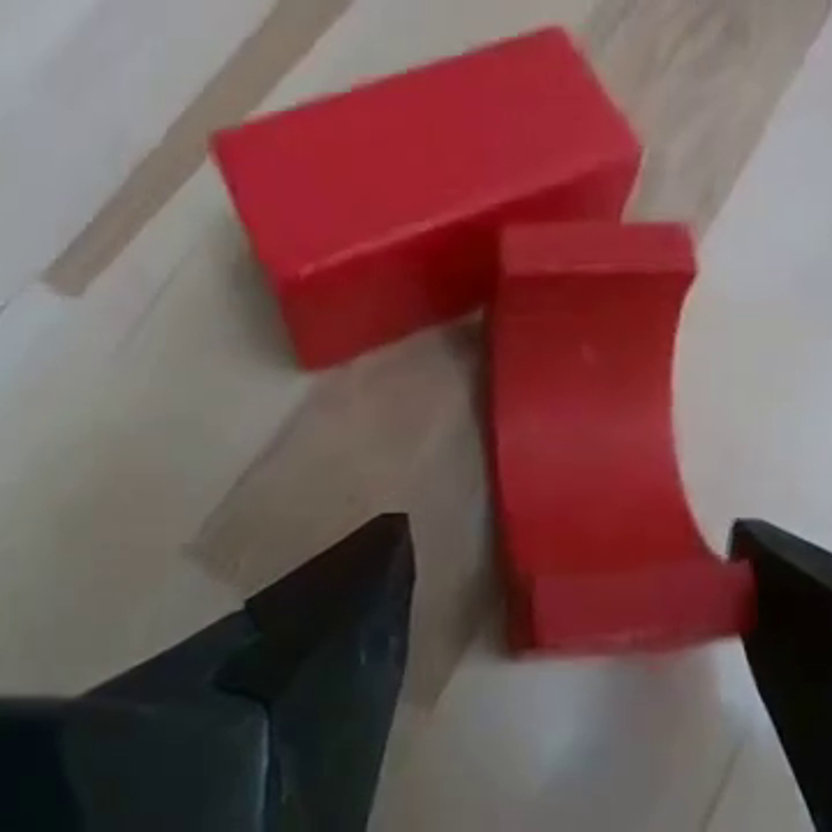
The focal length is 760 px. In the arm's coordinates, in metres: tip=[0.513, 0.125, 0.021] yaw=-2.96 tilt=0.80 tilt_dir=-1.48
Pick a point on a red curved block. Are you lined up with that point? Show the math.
Red curved block: pixel (595, 428)
Where the gripper would land if it went straight down: (579, 555)
Error right in the picture: about 0.004 m
Error up in the picture: about 0.021 m
Picture right, in the arm's axes = (cos(yaw), sin(yaw)) = (cos(-2.96), sin(-2.96)) = (-0.984, -0.181)
Picture up, in the arm's axes = (-sin(yaw), cos(yaw)) = (0.181, -0.984)
Move = error right * picture right + error up * picture up = 0.004 * (-0.984, -0.181) + 0.021 * (0.181, -0.984) = (0.000, -0.021) m
Target = tip + move = (0.513, 0.125) + (0.000, -0.021) = (0.513, 0.104) m
Length of the move = sqrt(0.000^2 + (-0.021)^2) = 0.021 m
Lined up (within 0.02 m)? 0.021 >= 0.02, so no
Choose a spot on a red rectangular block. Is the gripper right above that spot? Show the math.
Red rectangular block: pixel (419, 188)
Where the gripper would land if it went straight down: (579, 555)
Error right in the picture: about -0.025 m
Error up in the picture: about 0.049 m
Picture right, in the arm's axes = (cos(yaw), sin(yaw)) = (cos(-2.96), sin(-2.96)) = (-0.984, -0.181)
Picture up, in the arm's axes = (-sin(yaw), cos(yaw)) = (0.181, -0.984)
Move = error right * picture right + error up * picture up = -0.025 * (-0.984, -0.181) + 0.049 * (0.181, -0.984) = (0.033, -0.044) m
Target = tip + move = (0.513, 0.125) + (0.033, -0.044) = (0.546, 0.081) m
Length of the move = sqrt(0.033^2 + (-0.044)^2) = 0.055 m
Lined up (within 0.02 m)? 0.055 >= 0.02, so no
